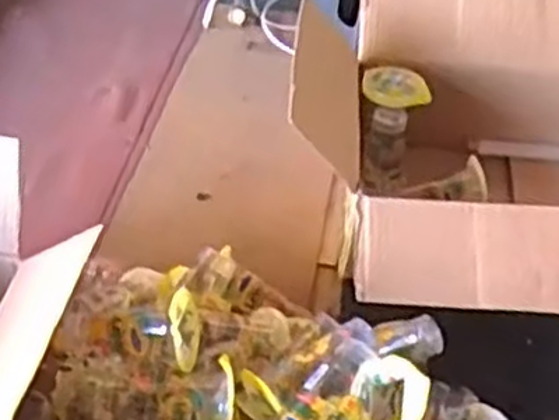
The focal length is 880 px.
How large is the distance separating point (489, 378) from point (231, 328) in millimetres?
275

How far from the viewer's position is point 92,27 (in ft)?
4.502

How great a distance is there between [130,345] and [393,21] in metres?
0.549

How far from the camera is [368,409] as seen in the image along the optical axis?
79.9 cm

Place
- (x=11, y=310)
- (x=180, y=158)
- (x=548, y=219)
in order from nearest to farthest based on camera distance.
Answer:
1. (x=11, y=310)
2. (x=548, y=219)
3. (x=180, y=158)

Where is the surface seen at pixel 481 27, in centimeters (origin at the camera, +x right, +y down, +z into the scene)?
(23.1, -21.0, 109.2)

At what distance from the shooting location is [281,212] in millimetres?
1100

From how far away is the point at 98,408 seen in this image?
75.5 centimetres

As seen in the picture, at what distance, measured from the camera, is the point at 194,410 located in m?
0.748

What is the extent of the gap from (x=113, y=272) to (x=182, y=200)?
0.160 meters

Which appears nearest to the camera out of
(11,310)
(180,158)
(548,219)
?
(11,310)

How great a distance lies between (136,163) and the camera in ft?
3.779

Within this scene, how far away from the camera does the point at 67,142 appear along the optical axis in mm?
1146

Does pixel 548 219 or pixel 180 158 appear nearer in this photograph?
pixel 548 219

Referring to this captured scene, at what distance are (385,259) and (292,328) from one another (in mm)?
115

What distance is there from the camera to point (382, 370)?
2.550 ft

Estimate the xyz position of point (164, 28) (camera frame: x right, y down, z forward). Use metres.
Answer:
(-0.178, -0.273, 1.360)

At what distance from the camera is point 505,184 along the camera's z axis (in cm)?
114.2

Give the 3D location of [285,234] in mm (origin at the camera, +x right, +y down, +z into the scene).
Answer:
(6, 31, 1074)

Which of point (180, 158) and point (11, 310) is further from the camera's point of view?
point (180, 158)

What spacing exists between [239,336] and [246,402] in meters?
0.084

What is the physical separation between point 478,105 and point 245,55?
37.0cm
